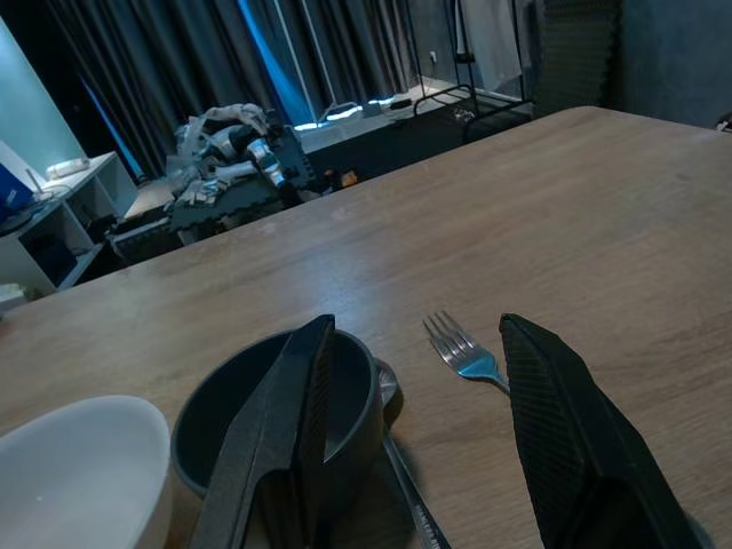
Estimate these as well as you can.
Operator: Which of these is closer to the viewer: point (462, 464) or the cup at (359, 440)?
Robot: cup at (359, 440)
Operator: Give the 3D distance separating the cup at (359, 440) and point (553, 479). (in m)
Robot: 0.114
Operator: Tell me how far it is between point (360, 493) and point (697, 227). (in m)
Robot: 0.297
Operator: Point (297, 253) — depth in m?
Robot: 0.491
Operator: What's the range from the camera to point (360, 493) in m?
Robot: 0.222
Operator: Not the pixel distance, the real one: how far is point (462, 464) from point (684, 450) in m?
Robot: 0.093
